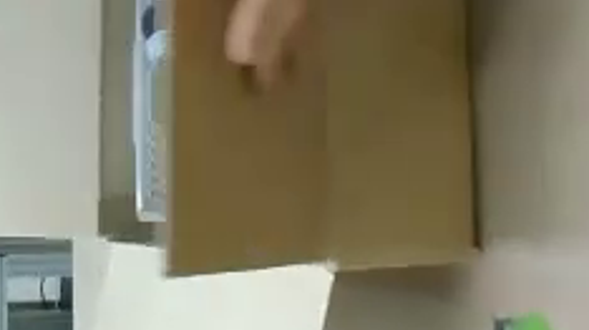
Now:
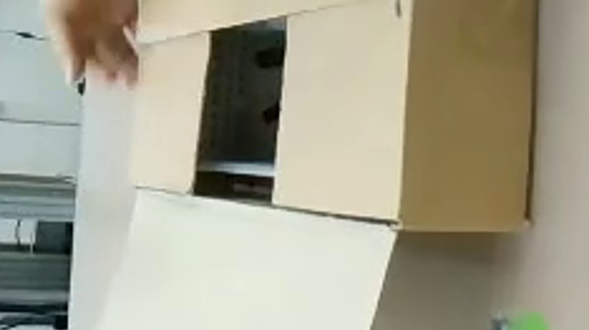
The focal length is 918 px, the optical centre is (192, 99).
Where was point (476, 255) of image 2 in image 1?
[429, 287]
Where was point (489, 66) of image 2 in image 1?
[422, 96]
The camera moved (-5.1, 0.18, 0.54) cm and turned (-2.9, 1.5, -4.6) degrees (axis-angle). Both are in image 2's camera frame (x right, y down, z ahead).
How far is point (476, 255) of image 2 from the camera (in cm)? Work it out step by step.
Same point in image 1: (429, 287)
Lens distortion: too large to triangulate
Estimated depth: about 55.8 cm
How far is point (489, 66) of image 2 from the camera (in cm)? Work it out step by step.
Same point in image 1: (422, 96)
Lens distortion: too large to triangulate
Estimated depth: about 49.4 cm
